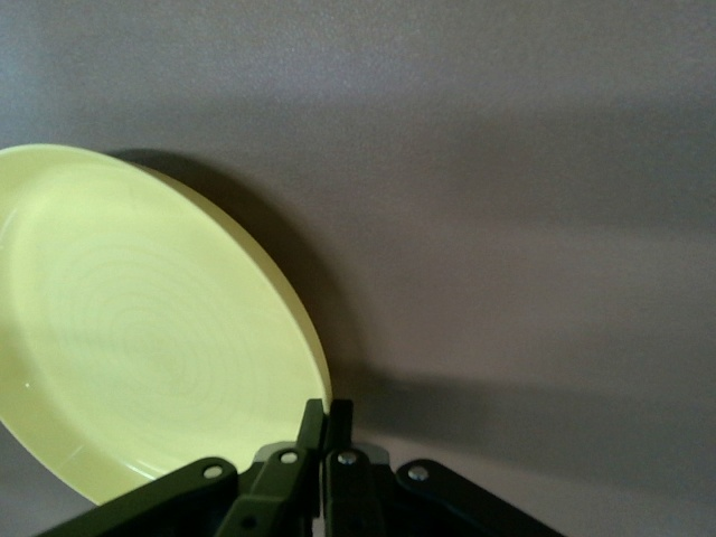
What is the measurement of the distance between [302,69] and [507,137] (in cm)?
6.2

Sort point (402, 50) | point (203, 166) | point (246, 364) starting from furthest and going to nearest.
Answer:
point (246, 364) > point (203, 166) > point (402, 50)

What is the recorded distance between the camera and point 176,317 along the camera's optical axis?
0.560 ft

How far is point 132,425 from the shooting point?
20.6cm

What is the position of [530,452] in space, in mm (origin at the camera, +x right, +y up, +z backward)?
(59, -64, -150)

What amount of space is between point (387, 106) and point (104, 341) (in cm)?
15.9

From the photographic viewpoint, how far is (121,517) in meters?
0.09

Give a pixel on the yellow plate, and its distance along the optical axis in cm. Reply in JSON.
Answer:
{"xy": [147, 336], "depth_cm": 18.1}

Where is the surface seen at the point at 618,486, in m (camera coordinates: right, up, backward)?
(0.087, -0.073, -0.144)

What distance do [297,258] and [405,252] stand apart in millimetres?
38

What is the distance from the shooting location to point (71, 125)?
0.521ft

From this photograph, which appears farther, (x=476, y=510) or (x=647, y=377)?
(x=647, y=377)

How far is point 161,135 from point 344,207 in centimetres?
7.0

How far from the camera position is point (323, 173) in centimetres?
13.6

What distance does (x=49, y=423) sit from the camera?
8.11 inches

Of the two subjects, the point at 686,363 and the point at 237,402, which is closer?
the point at 686,363

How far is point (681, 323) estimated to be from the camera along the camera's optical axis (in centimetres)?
12.0

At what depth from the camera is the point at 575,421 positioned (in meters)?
0.14
